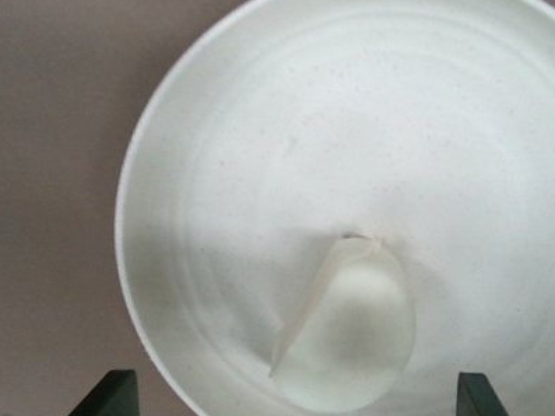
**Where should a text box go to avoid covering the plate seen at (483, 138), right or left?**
left

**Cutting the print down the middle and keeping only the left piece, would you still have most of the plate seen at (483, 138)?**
no

